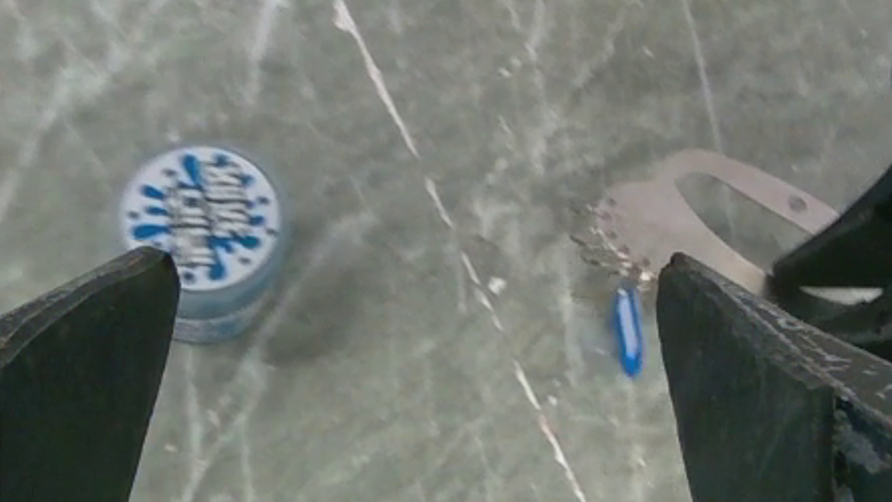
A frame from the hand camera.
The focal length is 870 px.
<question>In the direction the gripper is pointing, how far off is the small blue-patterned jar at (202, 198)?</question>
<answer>118 millimeters.</answer>
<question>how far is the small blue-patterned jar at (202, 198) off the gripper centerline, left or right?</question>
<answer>88 millimeters to the left.</answer>
